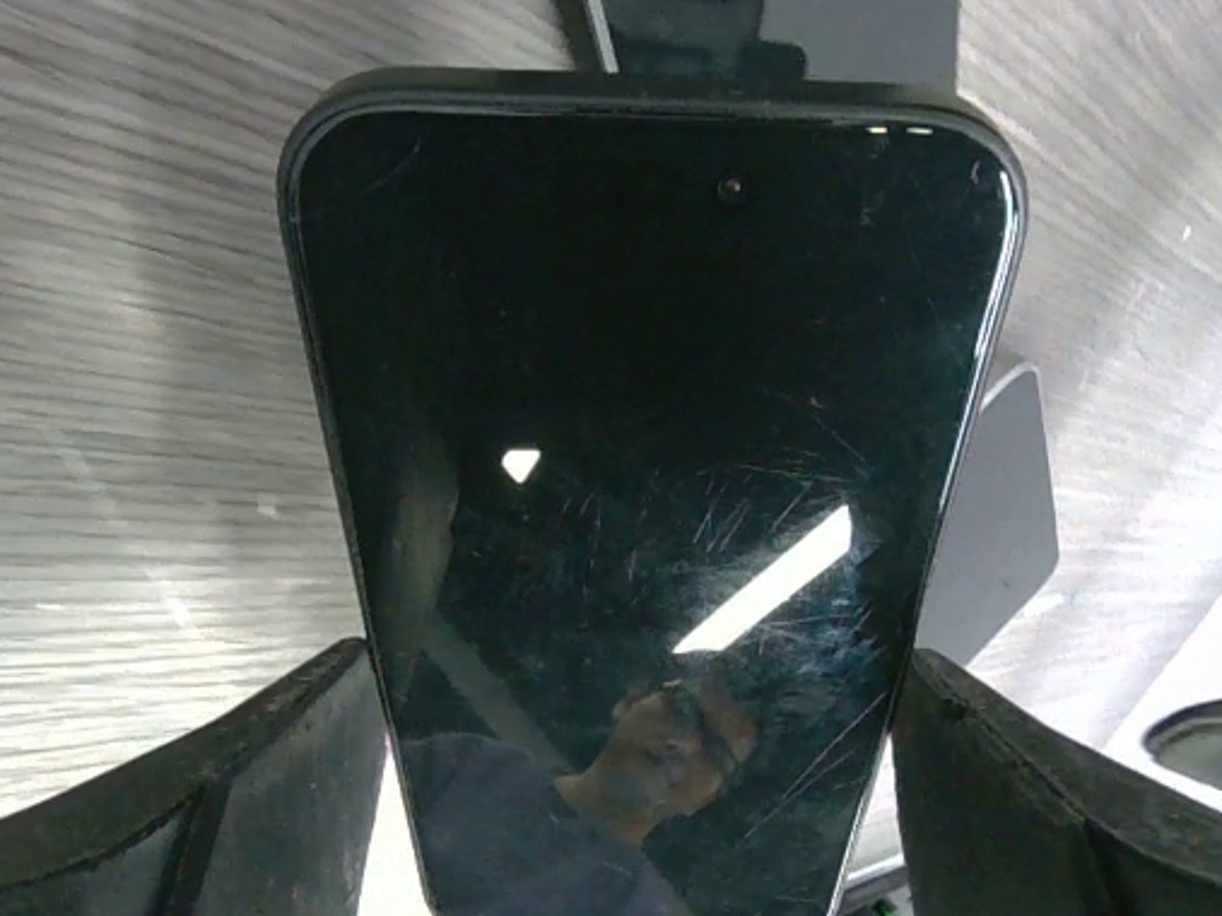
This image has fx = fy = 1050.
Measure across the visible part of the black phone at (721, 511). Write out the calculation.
True size ≈ 6.9 cm
Endpoints: (339, 499), (942, 519)
Size in pixels = sqrt((942 - 339)^2 + (519 - 499)^2) = 603 px
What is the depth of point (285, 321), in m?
0.145
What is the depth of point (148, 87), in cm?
11.8
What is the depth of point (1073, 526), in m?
0.396
